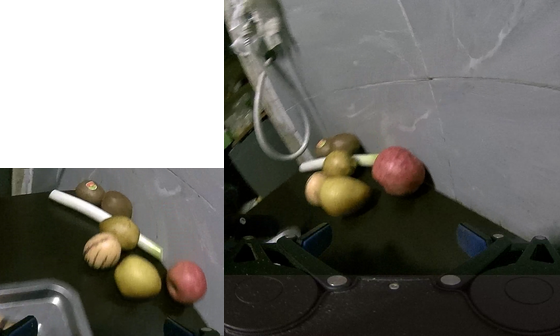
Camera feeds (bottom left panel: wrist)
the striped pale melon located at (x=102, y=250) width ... 5.3 cm
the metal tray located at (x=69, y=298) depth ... 23.7 cm
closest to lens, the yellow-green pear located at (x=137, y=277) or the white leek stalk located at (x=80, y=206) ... the yellow-green pear
